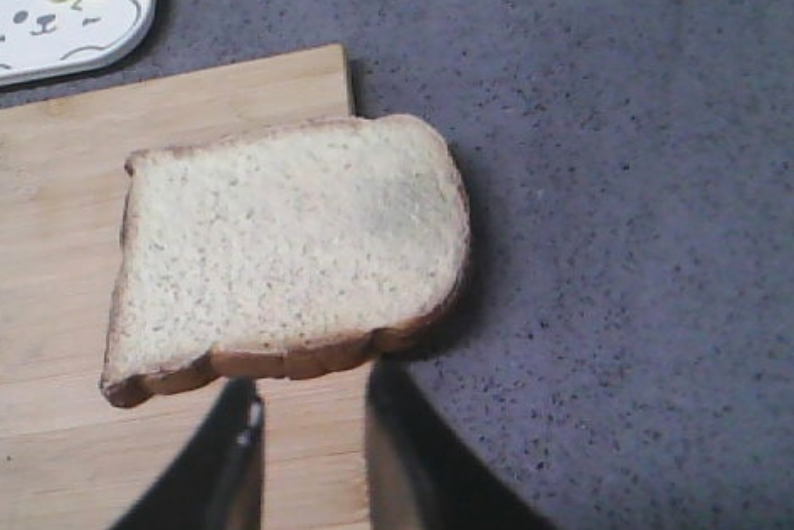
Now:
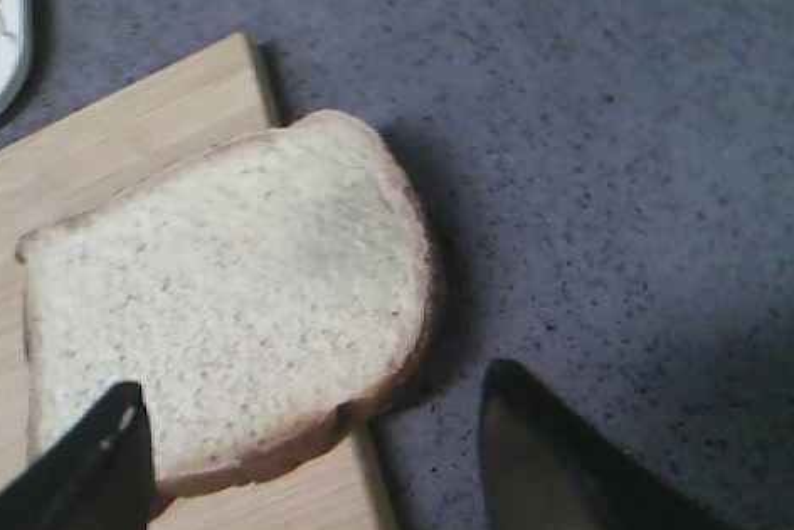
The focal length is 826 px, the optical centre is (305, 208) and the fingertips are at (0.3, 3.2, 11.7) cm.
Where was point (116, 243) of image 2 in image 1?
[214, 174]
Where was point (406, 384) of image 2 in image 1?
[429, 328]
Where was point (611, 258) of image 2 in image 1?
[602, 284]
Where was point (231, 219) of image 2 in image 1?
[313, 177]
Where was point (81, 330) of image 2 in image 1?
[172, 232]
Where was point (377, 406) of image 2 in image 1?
[402, 340]
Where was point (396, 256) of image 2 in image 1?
[442, 233]
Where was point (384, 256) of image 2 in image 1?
[432, 231]
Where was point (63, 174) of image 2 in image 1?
[167, 117]
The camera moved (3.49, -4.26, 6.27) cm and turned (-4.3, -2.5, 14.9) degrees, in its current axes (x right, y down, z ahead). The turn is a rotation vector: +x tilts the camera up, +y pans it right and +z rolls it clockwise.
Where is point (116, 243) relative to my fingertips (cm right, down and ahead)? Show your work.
Match in image 1: (214, 174)
Lens distortion: small
Without the rotation = (214, 174) rotated by (4.3, 2.5, -14.9) degrees = (236, 133)
Parallax in x = 236 - 116 = 120 px
Pixels from centre = 236 - 305 = -69 px
Depth = (focal length * move right - pixels from centre * move ahead) / parallax = (826 * 3.49 - (-69) * 6.27) / 120 = (2882.74 - (-432.63)) / 120 = 3315.37 / 120 = 27.6 cm
Right of the camera = (x - centre x) * depth / focal length = (116 - 305) * 27.6 / 826 = -6.3 cm
Down from the camera = (y - centre y) * depth / focal length = (243 - 208) * 27.6 / 826 = 1.2 cm
Offset = (right, down, depth) - fingertips = (-6.3, 1.2, 27.6) - (0.3, 3.2, 11.7) = (-6.6, -2.0, 15.9) cm
Would the fingertips close on that exact spot? no
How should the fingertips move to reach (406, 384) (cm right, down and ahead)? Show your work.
Match in image 1: (429, 328)
Lens distortion: small
Without the rotation = (429, 328) rotated by (4.3, 2.5, -14.9) degrees = (484, 226)
Parallax in y = 226 - 384 = -158 px
Pixels from centre = 226 - 208 = 18 px
Depth = (focal length * move down - pixels from centre * move ahead) / parallax = (826 * (-4.26) - 18 * 6.27) / (-158) = (-3518.76 - 112.86) / (-158) = -3631.62 / (-158) = 23.0 cm
Right of the camera = (x - centre x) * depth / focal length = (406 - 305) * 23.0 / 826 = 2.8 cm
Down from the camera = (y - centre y) * depth / focal length = (384 - 208) * 23.0 / 826 = 4.9 cm
Offset = (right, down, depth) - fingertips = (2.8, 4.9, 23.0) - (0.3, 3.2, 11.7) = (2.5, 1.7, 11.3) cm
Would the fingertips close on that exact spot? no
